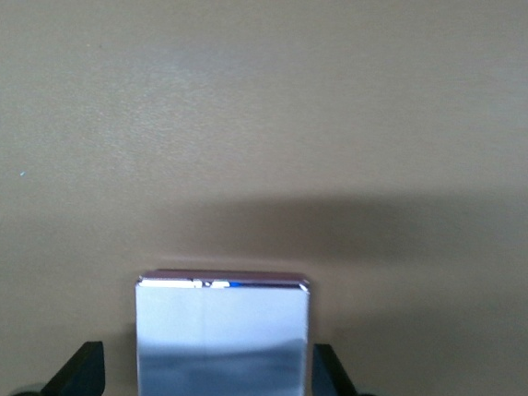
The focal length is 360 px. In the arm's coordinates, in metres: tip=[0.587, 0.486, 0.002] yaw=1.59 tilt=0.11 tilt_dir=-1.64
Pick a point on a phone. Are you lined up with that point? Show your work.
Phone: pixel (222, 355)
Going straight down, the gripper lands at: (211, 352)
Error right in the image ~ 0.006 m
Error up in the image ~ 0.004 m
Image right, in the arm's axes = (cos(yaw), sin(yaw)) = (cos(1.59), sin(1.59)) = (-0.019, 1.000)
Image up, in the arm's axes = (-sin(yaw), cos(yaw)) = (-1.000, -0.019)
Move = error right * image right + error up * image up = 0.006 * (-0.019, 1.000) + 0.004 * (-1.000, -0.019) = (-0.004, 0.006) m
Target = tip + move = (0.587, 0.486) + (-0.004, 0.006) = (0.583, 0.492) m
Length of the move = sqrt((-0.004)**2 + 0.006**2) = 0.007 m
Lined up (within 0.02 m)? 0.007 < 0.02, so yes
